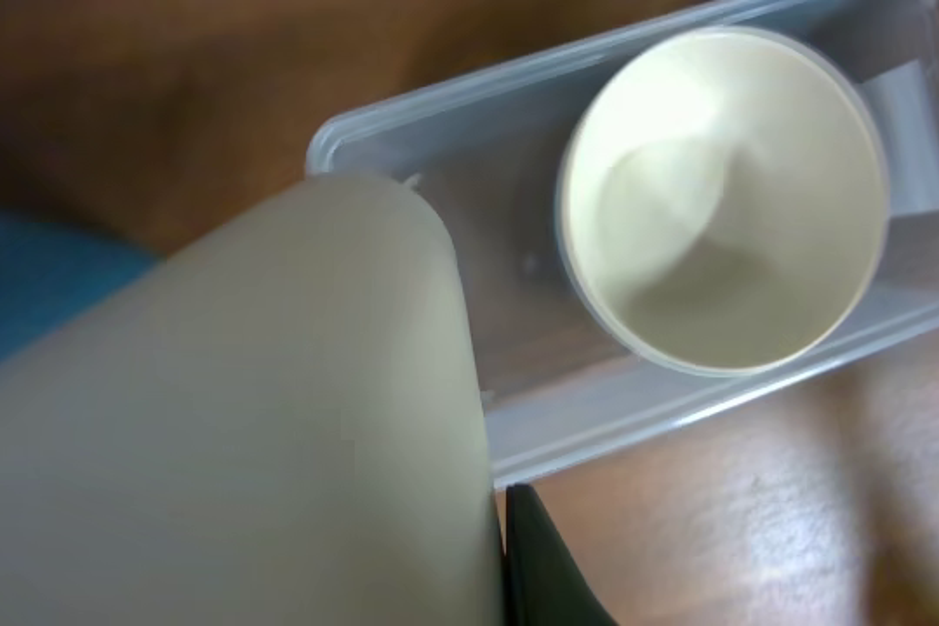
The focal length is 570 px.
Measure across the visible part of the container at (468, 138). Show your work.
Physical size ≈ 19.3 cm
Opposite edges: (606, 33), (736, 404)
Size in pixels = sqrt((736 - 606)^2 + (404 - 33)^2) = 393 px
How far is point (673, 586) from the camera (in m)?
0.392
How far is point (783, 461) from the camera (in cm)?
39.4
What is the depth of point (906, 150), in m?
0.305
